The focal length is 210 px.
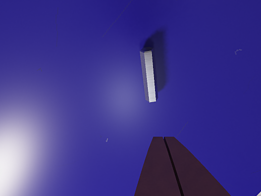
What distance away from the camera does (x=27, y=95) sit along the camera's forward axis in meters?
0.129

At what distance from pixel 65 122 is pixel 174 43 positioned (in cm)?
8.6

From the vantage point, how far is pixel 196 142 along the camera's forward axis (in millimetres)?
161

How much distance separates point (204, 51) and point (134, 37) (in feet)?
0.133

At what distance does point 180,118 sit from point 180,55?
0.047 metres

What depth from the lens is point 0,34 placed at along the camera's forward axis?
108mm

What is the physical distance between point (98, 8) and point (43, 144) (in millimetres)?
103

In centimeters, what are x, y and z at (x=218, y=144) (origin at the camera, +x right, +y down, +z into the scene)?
(6.7, 3.5, 16.4)

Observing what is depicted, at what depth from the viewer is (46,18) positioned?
10.6 cm

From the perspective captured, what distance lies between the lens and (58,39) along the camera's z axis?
0.367 ft

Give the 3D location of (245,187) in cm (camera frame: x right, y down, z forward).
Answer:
(10.6, 8.2, 19.8)

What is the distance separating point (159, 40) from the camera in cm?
11.6

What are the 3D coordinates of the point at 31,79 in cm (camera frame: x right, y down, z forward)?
(-5.8, -1.1, 12.3)

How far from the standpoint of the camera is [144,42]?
0.116m

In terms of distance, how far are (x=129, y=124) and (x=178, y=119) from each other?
0.034 metres

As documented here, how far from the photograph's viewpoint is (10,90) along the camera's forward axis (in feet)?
0.415

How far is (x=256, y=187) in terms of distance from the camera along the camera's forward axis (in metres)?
0.198
